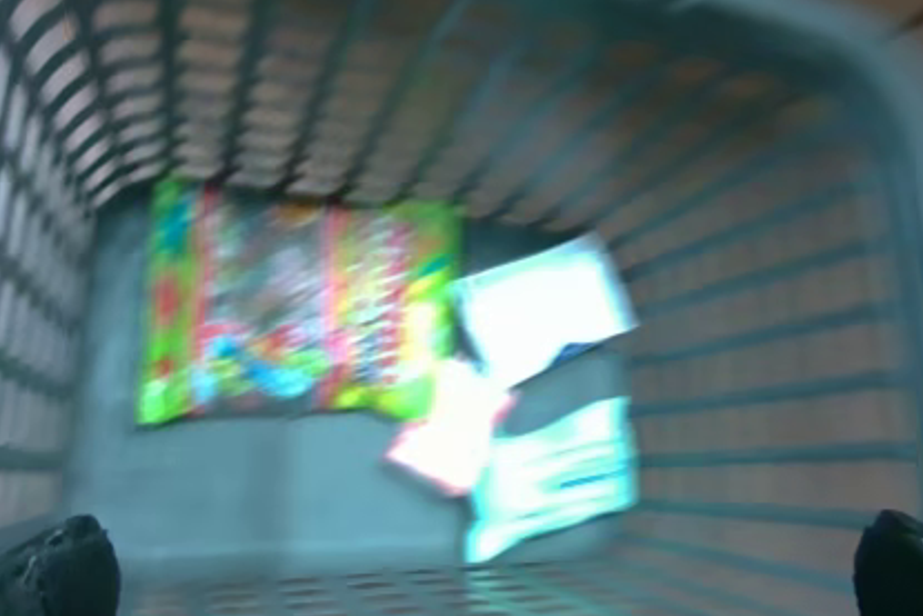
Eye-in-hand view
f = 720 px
Before the grasp: does the pale blue packet at (x=561, y=474) fit within a 4.1 cm grip aperture? True or false? -> false
